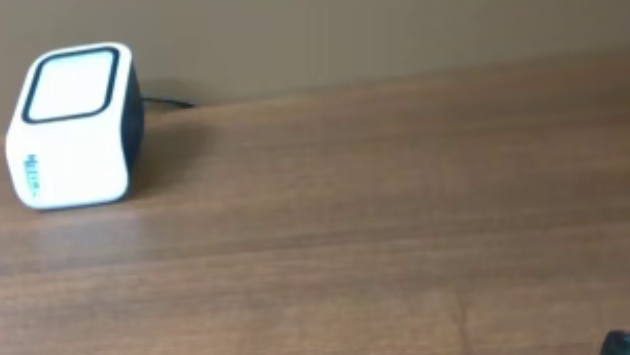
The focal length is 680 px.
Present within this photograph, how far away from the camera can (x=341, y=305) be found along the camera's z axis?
384 mm

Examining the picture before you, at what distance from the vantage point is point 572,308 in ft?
1.18

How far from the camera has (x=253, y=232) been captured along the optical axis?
1.485ft

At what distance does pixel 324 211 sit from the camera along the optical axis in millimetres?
464

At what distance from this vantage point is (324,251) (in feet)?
1.40

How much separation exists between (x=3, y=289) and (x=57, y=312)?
0.175ft

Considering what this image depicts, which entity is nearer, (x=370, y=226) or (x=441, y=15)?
(x=370, y=226)

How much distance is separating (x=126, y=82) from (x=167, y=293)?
18.7 centimetres

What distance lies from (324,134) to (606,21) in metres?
0.28

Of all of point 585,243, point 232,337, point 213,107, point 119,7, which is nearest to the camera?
point 232,337

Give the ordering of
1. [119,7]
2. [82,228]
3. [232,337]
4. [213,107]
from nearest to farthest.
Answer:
[232,337], [82,228], [119,7], [213,107]

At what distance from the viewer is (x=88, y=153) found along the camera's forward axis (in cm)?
48.6

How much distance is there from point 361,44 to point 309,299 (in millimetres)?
298

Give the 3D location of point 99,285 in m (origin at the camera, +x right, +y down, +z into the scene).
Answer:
(-0.136, 0.067, 0.424)

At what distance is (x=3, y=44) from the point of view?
0.60 m

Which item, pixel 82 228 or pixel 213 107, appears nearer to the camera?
pixel 82 228

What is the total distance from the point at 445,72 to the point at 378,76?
0.201ft

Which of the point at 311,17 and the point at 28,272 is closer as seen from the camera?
the point at 28,272

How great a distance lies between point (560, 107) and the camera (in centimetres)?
54.8

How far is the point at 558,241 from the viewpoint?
40.7 cm

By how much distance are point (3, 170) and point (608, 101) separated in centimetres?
50.9

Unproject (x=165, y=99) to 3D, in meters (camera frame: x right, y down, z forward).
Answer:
(-0.143, -0.075, 0.637)

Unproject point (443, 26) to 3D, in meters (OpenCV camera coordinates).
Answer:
(0.115, -0.137, 0.609)
